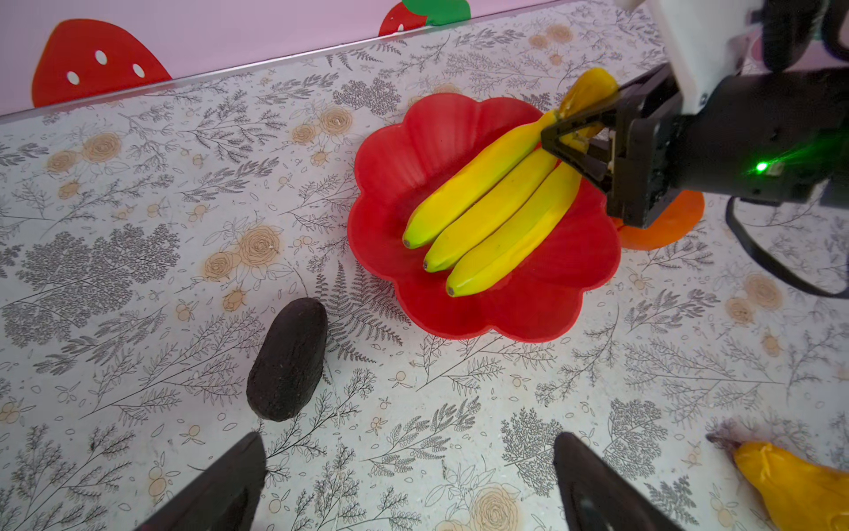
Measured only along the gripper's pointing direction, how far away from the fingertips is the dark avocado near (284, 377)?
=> 4.1 in
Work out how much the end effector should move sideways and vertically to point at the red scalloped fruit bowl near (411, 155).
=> left 0.0 in, up 2.0 in
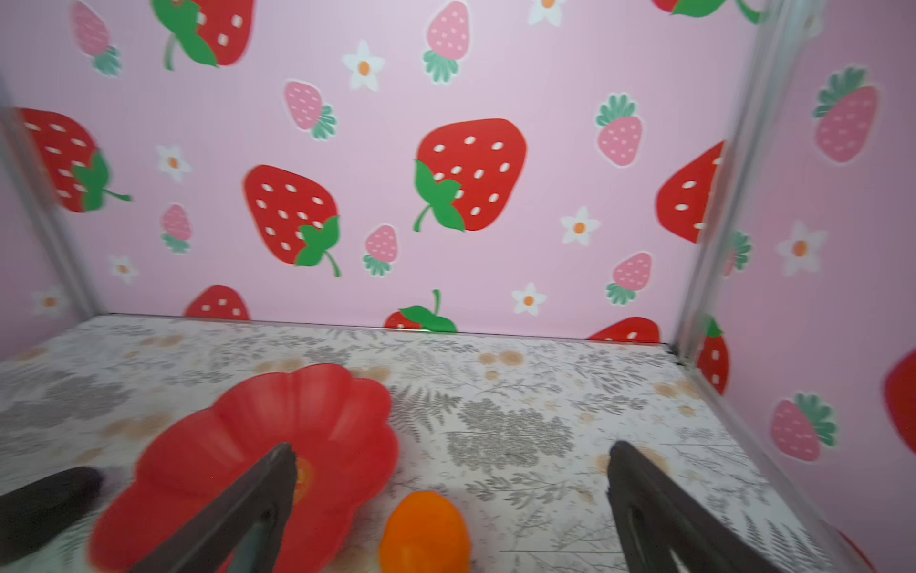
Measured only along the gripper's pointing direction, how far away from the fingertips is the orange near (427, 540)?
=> 2.7 in
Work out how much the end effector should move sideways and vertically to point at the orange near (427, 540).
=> left 0.7 in, down 7.2 in
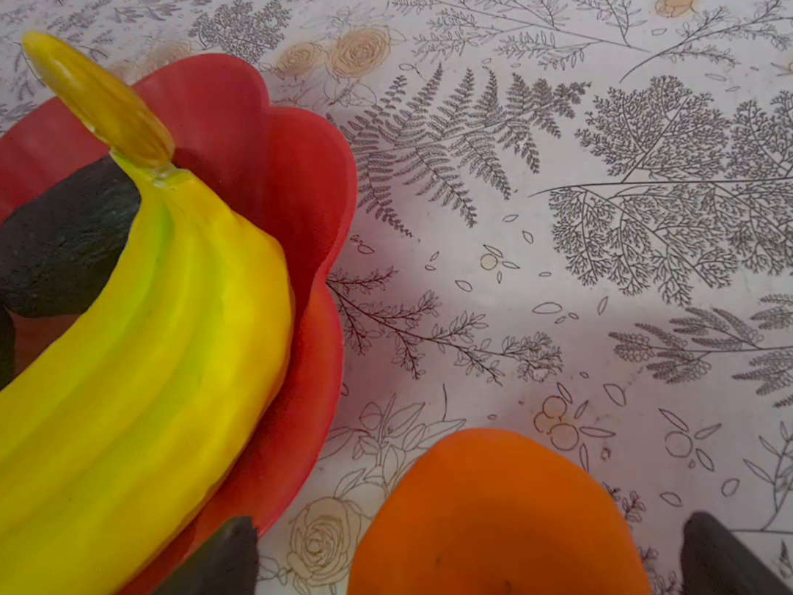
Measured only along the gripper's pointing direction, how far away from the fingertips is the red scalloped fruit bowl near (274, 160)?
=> 5.8 in
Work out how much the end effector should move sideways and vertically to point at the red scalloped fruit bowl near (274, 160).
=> left 3.2 in, up 1.1 in
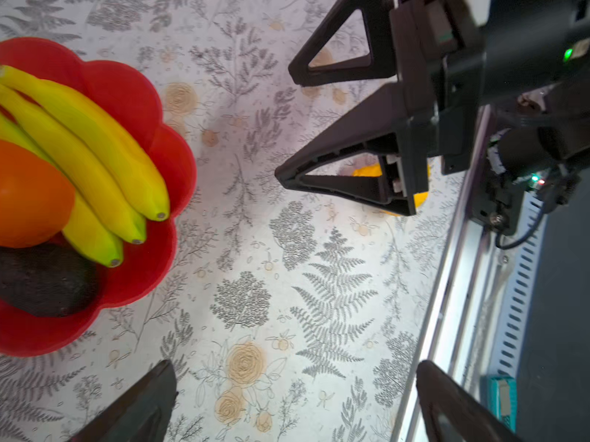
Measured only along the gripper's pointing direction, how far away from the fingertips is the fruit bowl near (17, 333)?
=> 3.2 in
